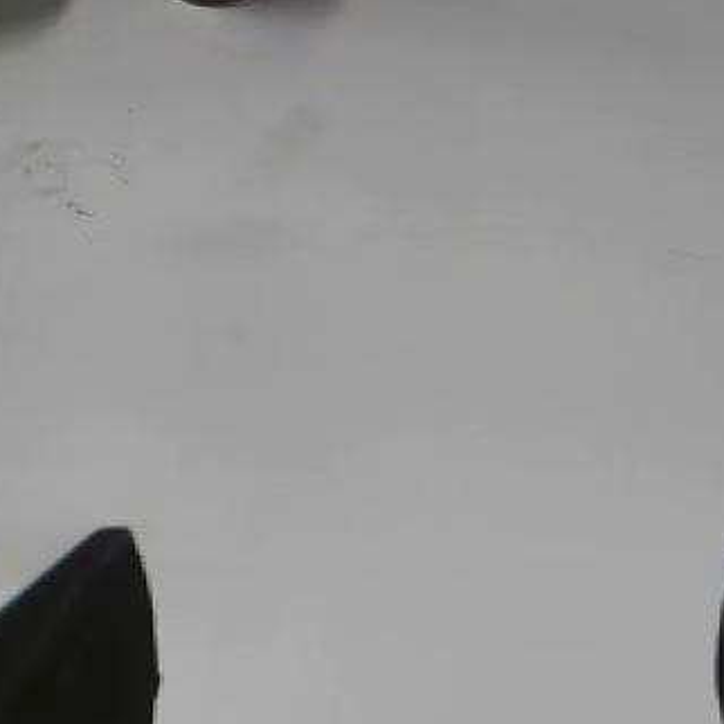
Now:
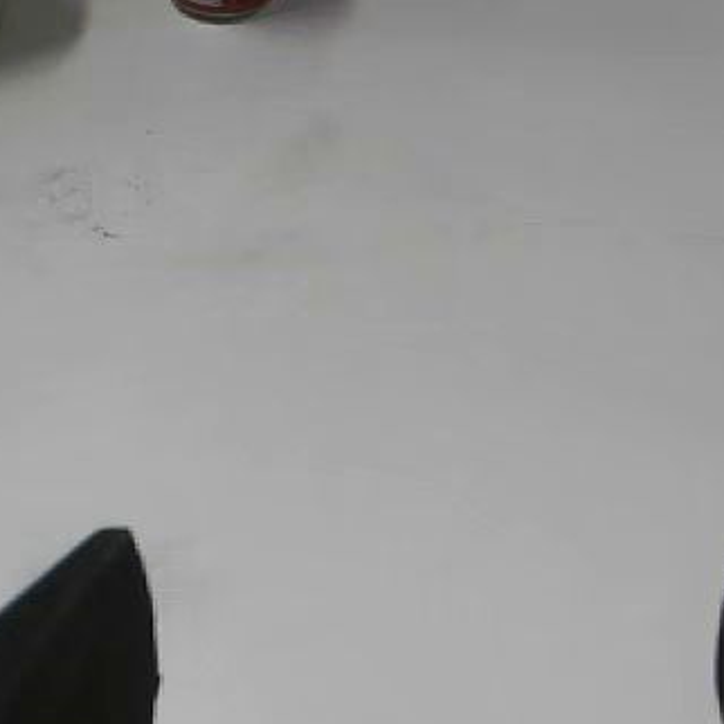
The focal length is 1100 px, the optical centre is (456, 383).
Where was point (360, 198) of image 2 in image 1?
[341, 193]
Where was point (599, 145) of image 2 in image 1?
[582, 154]
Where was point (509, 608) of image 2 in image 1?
[469, 612]
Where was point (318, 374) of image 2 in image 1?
[289, 367]
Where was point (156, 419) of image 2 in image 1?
[122, 402]
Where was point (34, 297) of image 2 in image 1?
[4, 271]
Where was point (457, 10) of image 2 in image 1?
[448, 10]
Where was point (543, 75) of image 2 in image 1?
[530, 81]
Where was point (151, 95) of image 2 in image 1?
[134, 74]
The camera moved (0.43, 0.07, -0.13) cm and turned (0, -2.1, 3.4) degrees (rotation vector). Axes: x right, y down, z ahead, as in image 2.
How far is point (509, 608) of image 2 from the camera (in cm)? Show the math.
In image 1: (469, 612)
Lens distortion: small
With the camera's turn undone = (469, 612) rotated by (0, 2.1, -3.4) degrees = (523, 610)
Disparity in x = 523 - 509 = 14 px
Pixels from centre = 523 - 456 = 67 px
Depth = (focal length · move right - pixels from centre · move ahead) / disparity = (1100 · 0.43 - 67 · (-0.13)) / 14 = (473 - (-8.71)) / 14 = 481.71 / 14 = 34.4 cm
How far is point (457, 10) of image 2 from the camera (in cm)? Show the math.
In image 1: (448, 10)
Lens distortion: small
With the camera's turn undone = (448, 10) rotated by (0, 2.1, -3.4) degrees = (466, 10)
Disparity in x = 466 - 457 = 9 px, too small to triangulate
Estimated depth ≈ 53.7 cm
